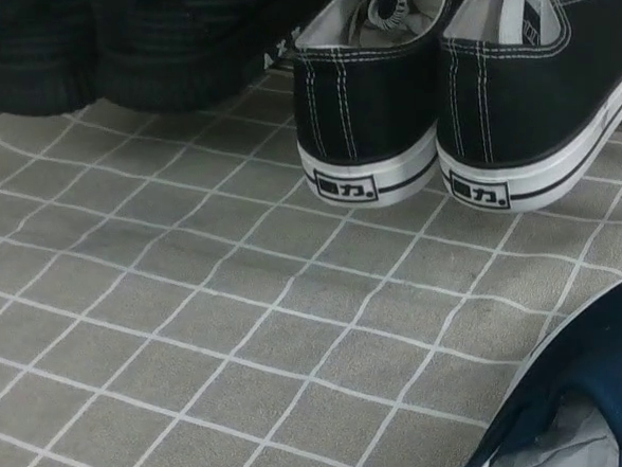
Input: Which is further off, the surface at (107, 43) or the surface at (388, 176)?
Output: The surface at (107, 43) sits farther back.
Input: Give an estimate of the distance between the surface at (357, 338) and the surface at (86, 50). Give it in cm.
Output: Roughly 20.2 centimeters.
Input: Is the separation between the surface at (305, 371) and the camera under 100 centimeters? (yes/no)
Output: Yes
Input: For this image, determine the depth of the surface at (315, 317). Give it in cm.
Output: The surface at (315, 317) sits about 47.7 centimeters away.
